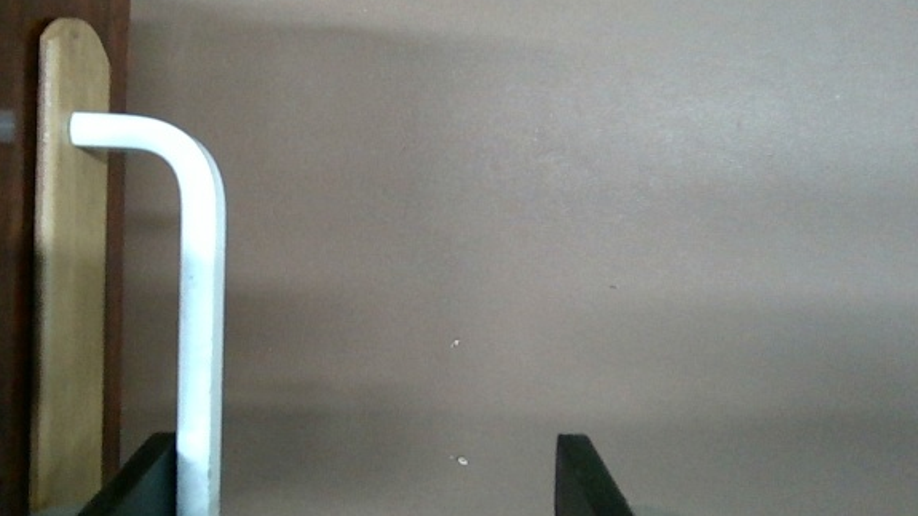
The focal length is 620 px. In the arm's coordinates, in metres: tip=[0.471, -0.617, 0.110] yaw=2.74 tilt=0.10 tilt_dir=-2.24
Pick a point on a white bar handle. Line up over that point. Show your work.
White bar handle: pixel (93, 130)
Going straight down, the gripper lands at: (383, 371)
Offset right in the picture ≈ -0.061 m
Offset up in the picture ≈ 0.086 m
Picture right, in the arm's axes = (cos(yaw), sin(yaw)) = (cos(2.74), sin(2.74)) = (-0.920, 0.391)
Picture up, in the arm's axes = (-sin(yaw), cos(yaw)) = (-0.391, -0.920)
Move = offset right · picture right + offset up · picture up = -0.061 · (-0.920, 0.391) + 0.086 · (-0.391, -0.920) = (0.022, -0.103) m
Target = tip + move = (0.471, -0.617) + (0.022, -0.103) = (0.493, -0.720) m
Length of the move = √(0.022² + (-0.103)²) = 0.105 m
Lined up before moving (within 0.02 m)? 0.105 ≥ 0.02, so no
